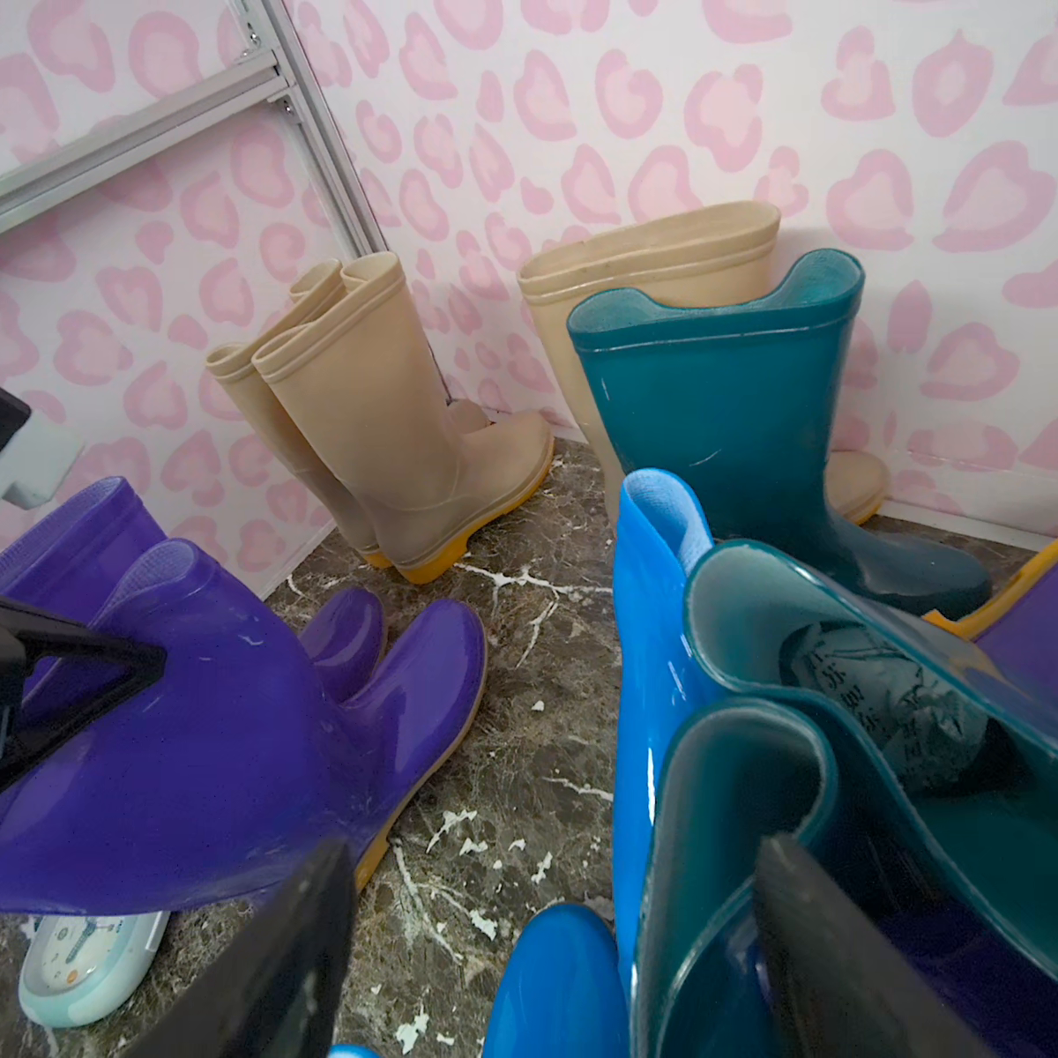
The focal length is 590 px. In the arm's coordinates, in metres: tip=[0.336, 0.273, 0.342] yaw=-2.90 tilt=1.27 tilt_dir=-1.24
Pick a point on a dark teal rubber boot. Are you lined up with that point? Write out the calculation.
Dark teal rubber boot: pixel (716, 871)
Where the gripper would land, going straight down: (628, 967)
Gap right in the image: about 0.024 m
Gap up in the image: about 0.016 m
Image right, in the arm's axes = (cos(yaw), sin(yaw)) = (cos(-2.90), sin(-2.90)) = (-0.971, -0.239)
Image up, in the arm's axes = (-sin(yaw), cos(yaw)) = (0.239, -0.971)
Move = gap right * image right + gap up * image up = 0.024 * (-0.971, -0.239) + 0.016 * (0.239, -0.971) = (-0.019, -0.021) m
New position = tip + move = (0.336, 0.273) + (-0.019, -0.021) = (0.317, 0.252) m
Distance to move = sqrt((-0.019)^2 + (-0.021)^2) = 0.028 m
Lined up (within 0.02 m)? 0.028 >= 0.02, so no
